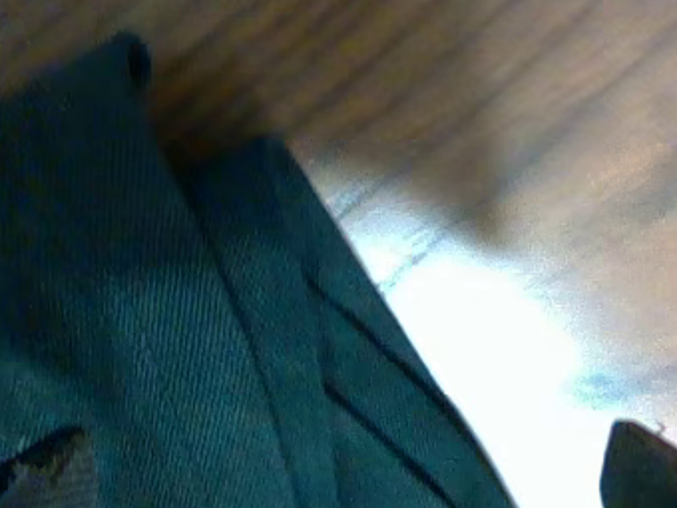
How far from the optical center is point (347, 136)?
0.11 metres

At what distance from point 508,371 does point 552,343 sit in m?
0.01

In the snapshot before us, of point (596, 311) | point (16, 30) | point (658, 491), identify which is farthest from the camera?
point (596, 311)

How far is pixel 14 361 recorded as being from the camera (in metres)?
0.12

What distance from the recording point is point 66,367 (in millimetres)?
119

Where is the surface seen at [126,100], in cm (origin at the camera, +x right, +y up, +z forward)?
(-3.4, 2.5, 10.3)

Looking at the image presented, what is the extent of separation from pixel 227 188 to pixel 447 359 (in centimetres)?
5.5

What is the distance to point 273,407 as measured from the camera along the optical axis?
12.8 centimetres

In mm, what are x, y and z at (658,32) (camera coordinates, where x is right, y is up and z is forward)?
(55, 38, 109)

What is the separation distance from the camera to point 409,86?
10.8 centimetres

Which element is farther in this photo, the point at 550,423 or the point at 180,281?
the point at 550,423

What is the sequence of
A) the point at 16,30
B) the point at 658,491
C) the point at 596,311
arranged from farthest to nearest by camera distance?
the point at 596,311, the point at 16,30, the point at 658,491

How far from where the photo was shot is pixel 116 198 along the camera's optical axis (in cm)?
10.8

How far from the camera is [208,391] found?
0.12 meters

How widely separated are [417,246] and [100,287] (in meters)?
0.06

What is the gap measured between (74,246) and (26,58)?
0.03 meters

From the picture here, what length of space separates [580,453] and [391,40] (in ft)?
0.32

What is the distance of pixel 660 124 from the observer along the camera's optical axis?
0.376 ft

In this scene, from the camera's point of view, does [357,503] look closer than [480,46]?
No

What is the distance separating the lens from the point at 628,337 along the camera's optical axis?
0.429 feet

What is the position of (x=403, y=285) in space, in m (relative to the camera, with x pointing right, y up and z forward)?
(0.012, -0.006, 0.122)
